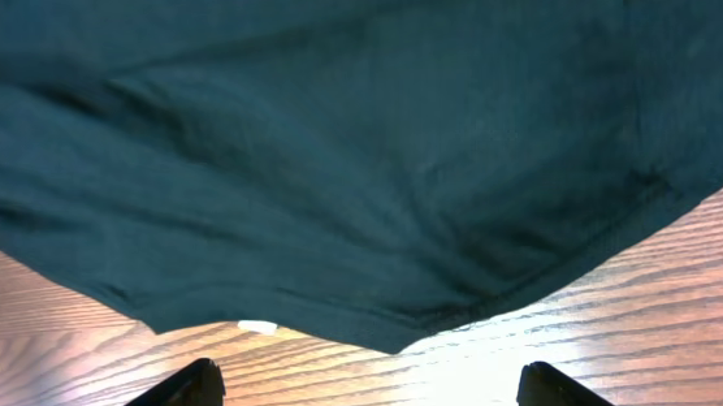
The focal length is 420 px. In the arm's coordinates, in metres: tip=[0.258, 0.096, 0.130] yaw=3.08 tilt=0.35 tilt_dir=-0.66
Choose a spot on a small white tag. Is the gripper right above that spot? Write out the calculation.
Small white tag: at (252, 325)
Going straight down, the gripper lands at: (446, 234)
Error right in the picture ≈ -0.126 m
Error up in the picture ≈ -0.073 m
Picture right, in the arm's axes = (cos(yaw), sin(yaw)) = (cos(3.08), sin(3.08)) = (-0.998, 0.062)
Picture up, in the arm's axes = (-sin(yaw), cos(yaw)) = (-0.062, -0.998)
Move = error right × picture right + error up × picture up = -0.126 × (-0.998, 0.062) + (-0.073) × (-0.062, -0.998) = (0.130, 0.065) m
New position = tip + move = (0.258, 0.096) + (0.130, 0.065) = (0.388, 0.161) m
Distance to move = √(0.130² + 0.065²) = 0.145 m
Lined up (within 0.02 m)? 0.145 ≥ 0.02, so no
